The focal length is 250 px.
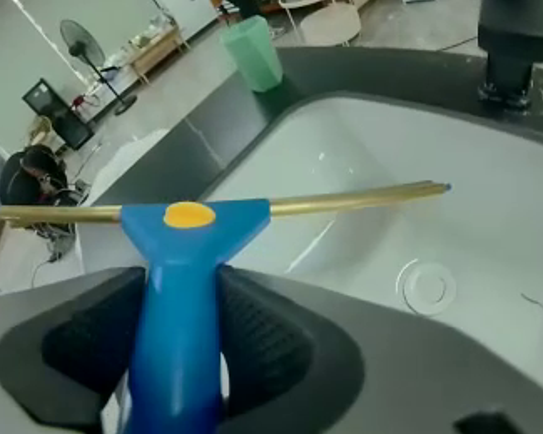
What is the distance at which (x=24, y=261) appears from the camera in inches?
71.42

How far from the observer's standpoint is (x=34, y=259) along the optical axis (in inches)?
70.02

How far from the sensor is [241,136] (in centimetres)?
31.8

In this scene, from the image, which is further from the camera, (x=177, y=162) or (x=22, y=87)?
(x=22, y=87)

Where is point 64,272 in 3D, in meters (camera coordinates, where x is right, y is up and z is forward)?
(-1.527, -0.544, 1.573)

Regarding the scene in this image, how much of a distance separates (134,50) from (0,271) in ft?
12.25

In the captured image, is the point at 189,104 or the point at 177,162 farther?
the point at 189,104

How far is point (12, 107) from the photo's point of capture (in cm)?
226.0

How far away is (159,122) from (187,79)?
81.1 centimetres

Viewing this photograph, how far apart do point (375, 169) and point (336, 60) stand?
16.4 centimetres

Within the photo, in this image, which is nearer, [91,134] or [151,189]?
[151,189]

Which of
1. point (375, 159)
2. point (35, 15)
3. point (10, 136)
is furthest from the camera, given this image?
point (10, 136)

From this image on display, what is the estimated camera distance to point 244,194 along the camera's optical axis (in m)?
0.31

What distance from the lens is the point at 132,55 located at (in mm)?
2950

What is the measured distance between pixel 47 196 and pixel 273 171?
207.5 cm

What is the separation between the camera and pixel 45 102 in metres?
2.20

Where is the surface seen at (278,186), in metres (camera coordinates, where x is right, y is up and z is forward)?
(0.009, 0.038, 0.323)

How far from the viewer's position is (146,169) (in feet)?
1.16

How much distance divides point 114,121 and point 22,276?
2356 millimetres

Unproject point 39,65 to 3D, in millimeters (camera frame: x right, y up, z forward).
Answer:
(-3401, 2143, 2233)

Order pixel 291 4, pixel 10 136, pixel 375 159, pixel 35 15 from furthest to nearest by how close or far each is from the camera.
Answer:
pixel 10 136 → pixel 35 15 → pixel 291 4 → pixel 375 159

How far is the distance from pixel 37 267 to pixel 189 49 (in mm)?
3780

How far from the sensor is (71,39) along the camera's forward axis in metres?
2.00
